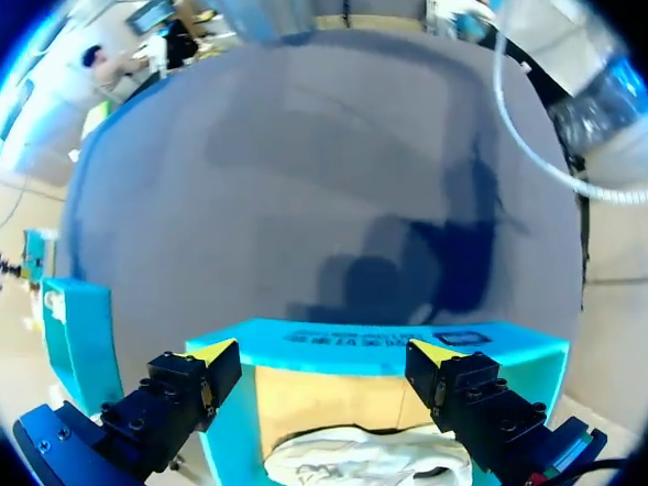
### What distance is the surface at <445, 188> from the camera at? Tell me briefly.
The depth is 29.3 centimeters.

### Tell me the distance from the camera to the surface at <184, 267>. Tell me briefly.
It's roughly 33.4 centimeters from the lens.

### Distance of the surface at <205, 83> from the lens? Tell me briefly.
About 41.3 centimeters from the camera.

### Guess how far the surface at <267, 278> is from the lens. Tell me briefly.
The depth is 30.9 centimeters.

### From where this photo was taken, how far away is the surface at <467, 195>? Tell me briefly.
About 28.6 centimeters from the camera.

